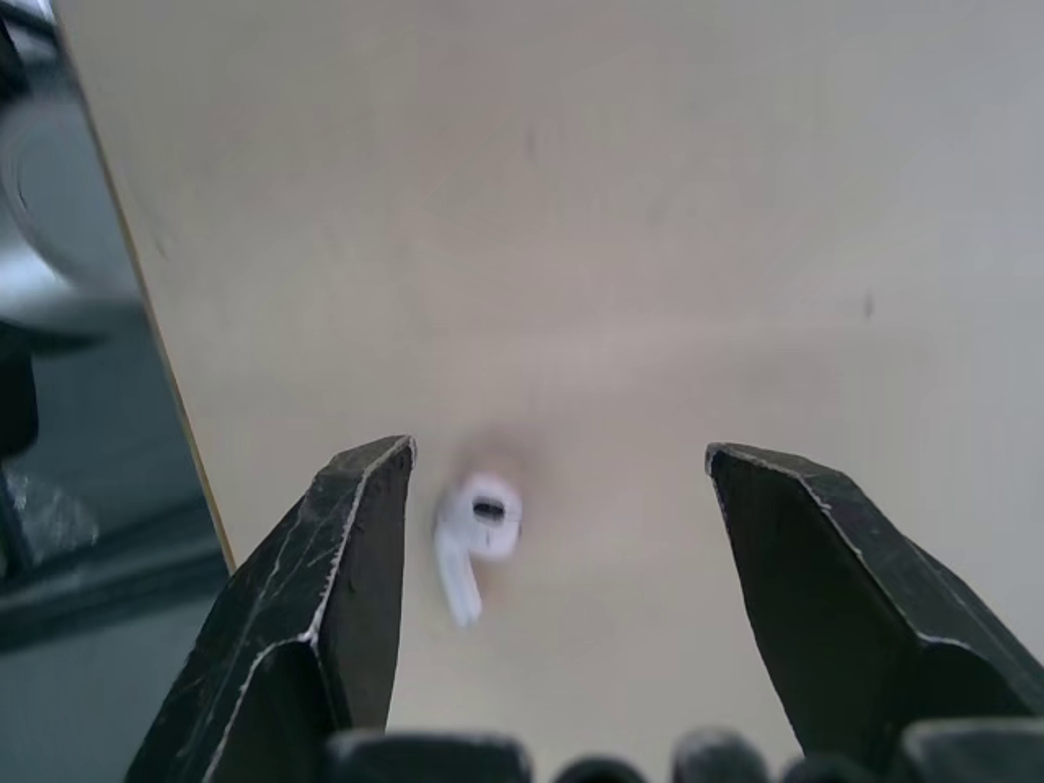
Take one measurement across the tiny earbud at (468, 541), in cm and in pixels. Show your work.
Actual size ≈ 2.4 cm
Edges: (444, 590), (500, 478)
Size in the image = √((500 − 444)² + (590 − 478)²) = 125 px
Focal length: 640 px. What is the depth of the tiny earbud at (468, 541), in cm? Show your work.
Depth = focal length × actual size ÷ size in the image = 640 × 2.4 ÷ 125 = 12.3 cm
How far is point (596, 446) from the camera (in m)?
0.121
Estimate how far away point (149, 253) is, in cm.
11.6
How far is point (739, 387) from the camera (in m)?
0.119
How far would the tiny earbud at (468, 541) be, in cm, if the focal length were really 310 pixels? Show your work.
Depth = focal length × actual size ÷ size in the image = 310 × 2.4 ÷ 125 = 6.0 cm
